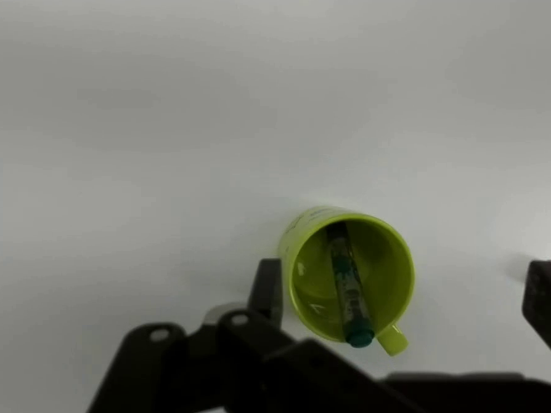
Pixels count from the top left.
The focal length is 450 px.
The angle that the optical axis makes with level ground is 85°.
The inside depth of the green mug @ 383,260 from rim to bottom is 87 millimetres.
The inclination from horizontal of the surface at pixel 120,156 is 0°.
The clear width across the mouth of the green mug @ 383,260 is 79 millimetres.
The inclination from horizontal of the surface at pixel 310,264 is 4°.
